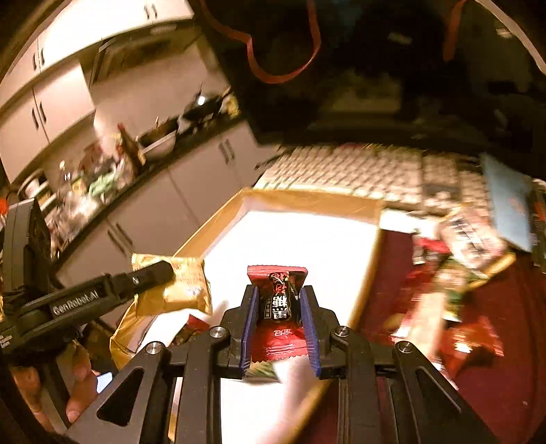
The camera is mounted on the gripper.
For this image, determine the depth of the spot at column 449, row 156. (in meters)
About 0.247 meters
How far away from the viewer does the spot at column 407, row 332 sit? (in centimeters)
About 12.6 centimeters
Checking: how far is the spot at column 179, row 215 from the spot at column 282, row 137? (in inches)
About 30.8 inches
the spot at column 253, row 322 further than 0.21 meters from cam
No
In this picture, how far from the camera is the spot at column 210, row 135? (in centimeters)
About 108.2 centimeters
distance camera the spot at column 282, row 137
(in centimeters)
About 42.1 centimeters
